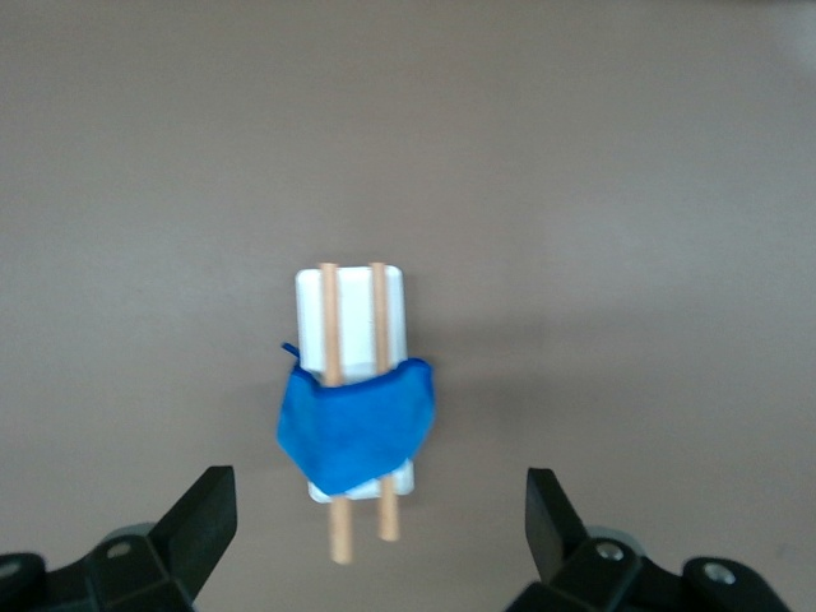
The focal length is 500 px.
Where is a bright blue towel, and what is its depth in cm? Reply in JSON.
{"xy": [349, 434], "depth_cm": 39.6}
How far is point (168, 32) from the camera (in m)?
0.488
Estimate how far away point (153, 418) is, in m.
0.492
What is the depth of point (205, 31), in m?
0.493
